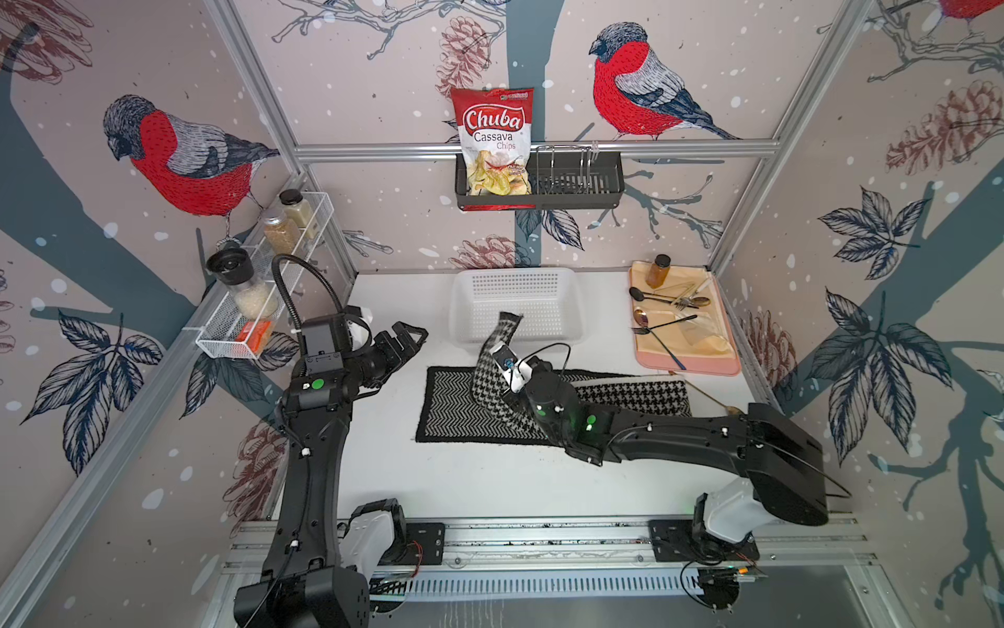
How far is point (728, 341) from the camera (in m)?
1.038
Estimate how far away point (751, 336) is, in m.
1.099
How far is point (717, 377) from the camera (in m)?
0.994
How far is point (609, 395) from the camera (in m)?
0.941
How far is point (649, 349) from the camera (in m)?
1.032
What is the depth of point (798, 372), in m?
0.919
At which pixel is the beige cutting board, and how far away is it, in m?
(686, 314), 1.109 m
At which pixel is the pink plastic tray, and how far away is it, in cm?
(688, 327), 107.9 cm
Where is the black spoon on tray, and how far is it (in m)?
(636, 293), 1.153 m
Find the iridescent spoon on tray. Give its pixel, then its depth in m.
(697, 300), 1.137 m
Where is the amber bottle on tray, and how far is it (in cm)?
(657, 274), 114.6 cm
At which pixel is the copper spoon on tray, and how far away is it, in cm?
(639, 316), 108.9 cm
